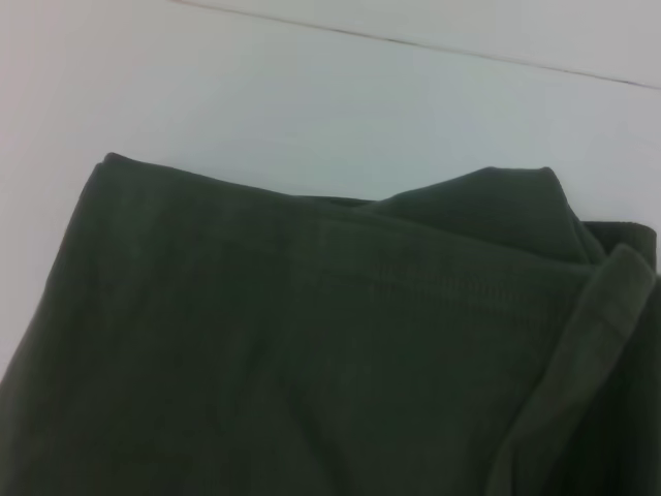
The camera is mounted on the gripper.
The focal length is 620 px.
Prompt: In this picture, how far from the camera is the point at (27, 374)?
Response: 23.0cm

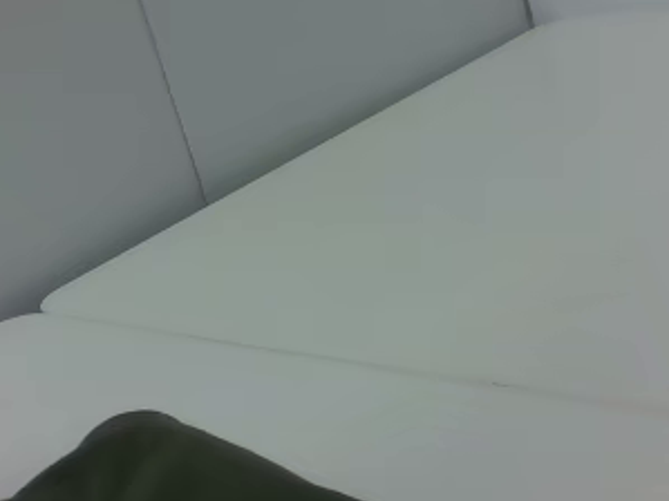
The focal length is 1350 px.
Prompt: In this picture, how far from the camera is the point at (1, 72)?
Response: 92.1cm

